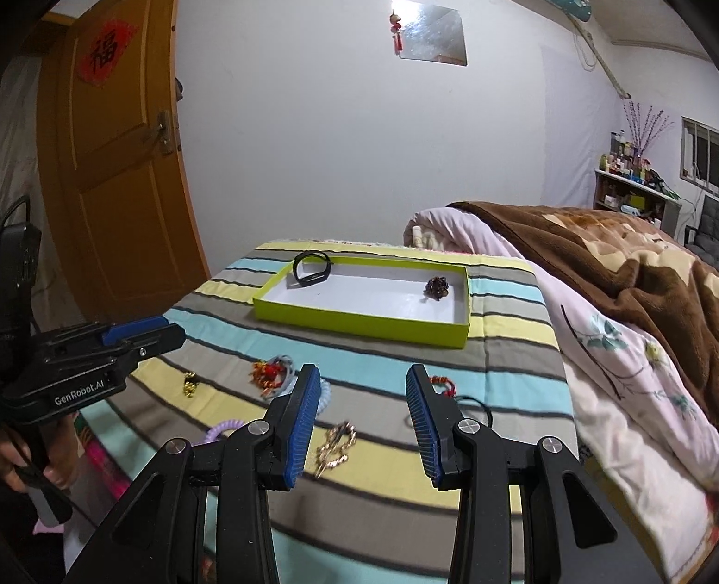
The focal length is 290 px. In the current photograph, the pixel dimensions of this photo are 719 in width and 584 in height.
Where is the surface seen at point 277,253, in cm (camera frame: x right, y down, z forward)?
(-17.8, -8.4, 59.4)

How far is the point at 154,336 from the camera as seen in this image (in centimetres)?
15.3

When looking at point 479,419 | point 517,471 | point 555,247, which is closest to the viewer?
point 517,471

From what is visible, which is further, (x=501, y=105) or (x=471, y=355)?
(x=501, y=105)

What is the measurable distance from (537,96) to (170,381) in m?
2.15

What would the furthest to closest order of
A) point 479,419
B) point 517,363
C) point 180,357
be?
point 180,357 → point 517,363 → point 479,419

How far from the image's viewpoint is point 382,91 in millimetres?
1157

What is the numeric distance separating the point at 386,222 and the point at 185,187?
101.6cm

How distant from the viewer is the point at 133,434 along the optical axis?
0.20 m

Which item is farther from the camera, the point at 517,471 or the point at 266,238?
the point at 266,238

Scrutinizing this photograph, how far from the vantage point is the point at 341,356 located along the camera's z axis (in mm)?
311

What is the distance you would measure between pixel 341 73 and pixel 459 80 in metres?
0.63

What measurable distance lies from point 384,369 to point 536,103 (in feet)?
6.39

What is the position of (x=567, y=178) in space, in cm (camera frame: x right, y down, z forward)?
(150.9, -84.0, 154.2)

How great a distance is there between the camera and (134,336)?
0.14 m

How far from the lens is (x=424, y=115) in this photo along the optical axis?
1.24 meters

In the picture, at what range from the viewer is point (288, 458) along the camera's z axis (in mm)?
68

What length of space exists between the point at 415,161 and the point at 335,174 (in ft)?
1.38

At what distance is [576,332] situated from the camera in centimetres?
37.8

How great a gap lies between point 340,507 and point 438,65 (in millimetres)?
1704

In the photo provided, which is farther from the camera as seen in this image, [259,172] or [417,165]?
[417,165]

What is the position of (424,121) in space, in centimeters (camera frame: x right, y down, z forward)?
(33.5, -88.7, 126.1)

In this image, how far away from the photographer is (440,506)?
159mm
